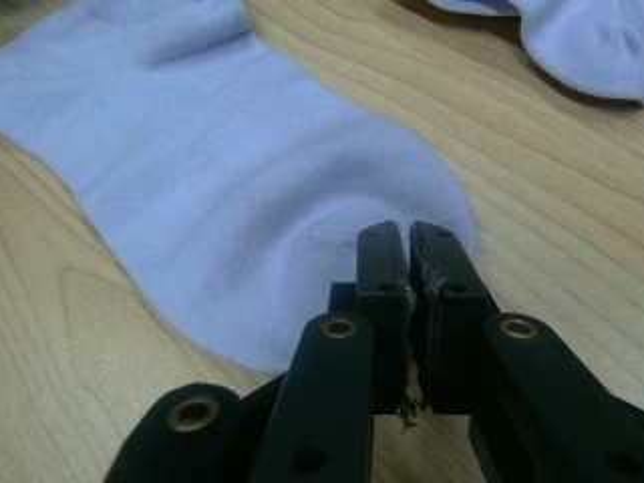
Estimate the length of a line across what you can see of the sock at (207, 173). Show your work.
Actual span ≈ 8.2 cm
Endpoints: (120, 257), (309, 77)
Span in the image = √((309 - 120)² + (257 - 77)²) = 261 px
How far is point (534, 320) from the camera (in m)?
0.07
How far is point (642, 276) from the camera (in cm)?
11.2
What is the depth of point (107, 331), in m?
0.11
